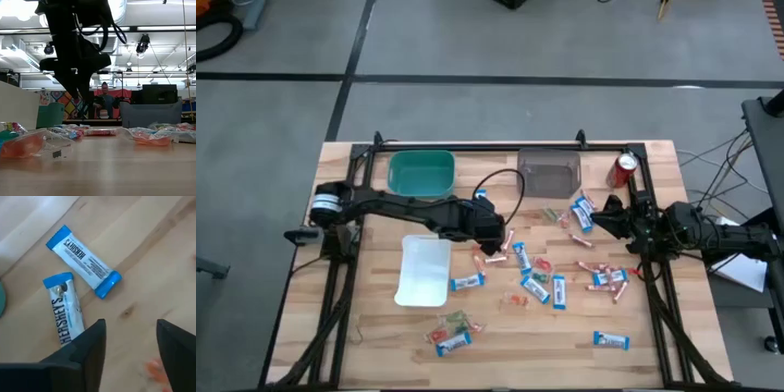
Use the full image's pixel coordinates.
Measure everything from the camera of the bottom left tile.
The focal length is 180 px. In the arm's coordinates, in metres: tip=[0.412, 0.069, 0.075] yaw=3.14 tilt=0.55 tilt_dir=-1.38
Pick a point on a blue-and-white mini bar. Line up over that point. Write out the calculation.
Blue-and-white mini bar: pixel (66, 312)
Where the gripper would land: (134, 327)
Gap right in the picture ≈ -0.073 m
Gap up in the picture ≈ 0.016 m
Picture right, in the arm's axes = (cos(yaw), sin(yaw)) = (cos(3.14), sin(3.14)) = (-1.000, 0.002)
Picture up, in the arm's axes = (-sin(yaw), cos(yaw)) = (-0.002, -1.000)
Move = gap right · picture right + gap up · picture up = -0.073 · (-1.000, 0.002) + 0.016 · (-0.002, -1.000) = (0.073, -0.016) m
New position = tip + move = (0.412, 0.069) + (0.073, -0.016) = (0.485, 0.053) m
Distance to move = √(0.073² + (-0.016)²) = 0.075 m
Already lined up (within 0.02 m)? 0.075 ≥ 0.02, so no
